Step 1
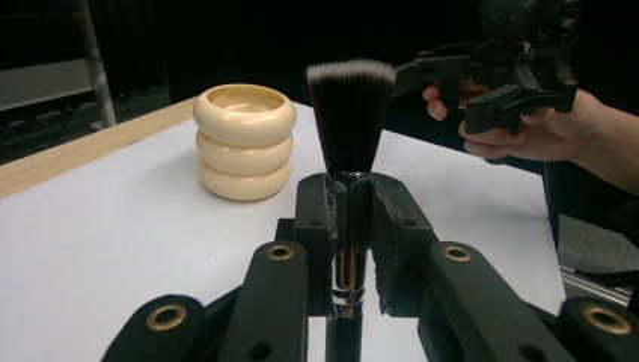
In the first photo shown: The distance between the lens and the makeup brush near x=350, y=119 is 3.4 in.
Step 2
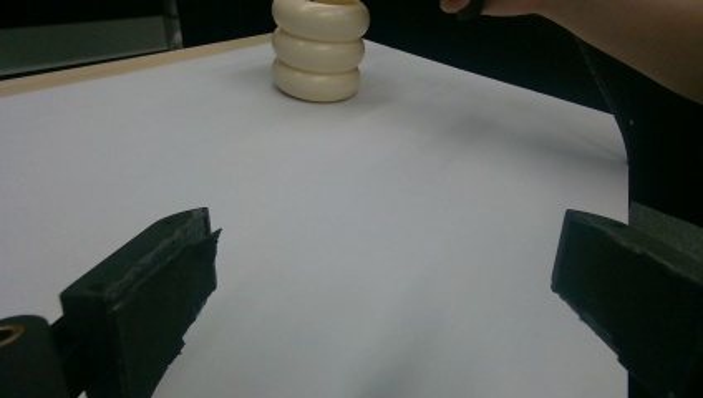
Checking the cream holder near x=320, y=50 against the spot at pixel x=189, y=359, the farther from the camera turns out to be the cream holder near x=320, y=50.
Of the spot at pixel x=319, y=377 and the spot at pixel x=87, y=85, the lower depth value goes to the spot at pixel x=319, y=377.
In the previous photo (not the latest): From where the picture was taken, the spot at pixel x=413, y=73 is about 11.5 in away.
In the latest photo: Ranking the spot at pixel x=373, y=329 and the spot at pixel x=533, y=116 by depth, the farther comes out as the spot at pixel x=533, y=116.
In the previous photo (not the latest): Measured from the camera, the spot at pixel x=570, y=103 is 8.2 in away.
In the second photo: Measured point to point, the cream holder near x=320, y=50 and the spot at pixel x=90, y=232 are 10.1 in apart.
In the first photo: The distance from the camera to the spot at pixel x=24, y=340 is 8.1 in.
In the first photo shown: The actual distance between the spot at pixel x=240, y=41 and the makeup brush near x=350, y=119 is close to 49.4 in.
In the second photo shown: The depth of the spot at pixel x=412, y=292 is 8.2 in.
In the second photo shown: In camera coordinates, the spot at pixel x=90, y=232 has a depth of 8.2 in.
